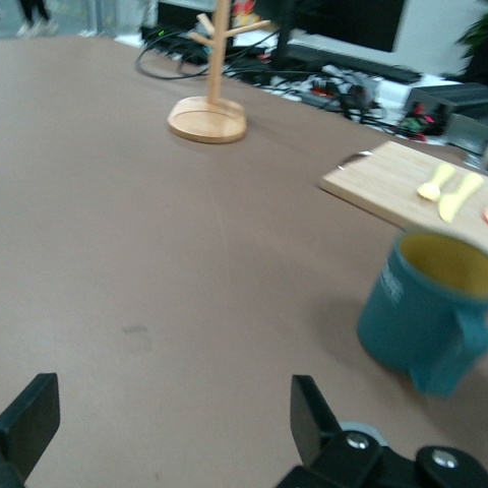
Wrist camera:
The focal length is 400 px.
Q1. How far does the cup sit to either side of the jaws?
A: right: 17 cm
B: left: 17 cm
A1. A

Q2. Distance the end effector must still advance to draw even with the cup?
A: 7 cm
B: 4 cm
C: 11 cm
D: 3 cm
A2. C

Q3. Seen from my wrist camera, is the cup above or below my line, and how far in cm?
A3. Up: 1 cm

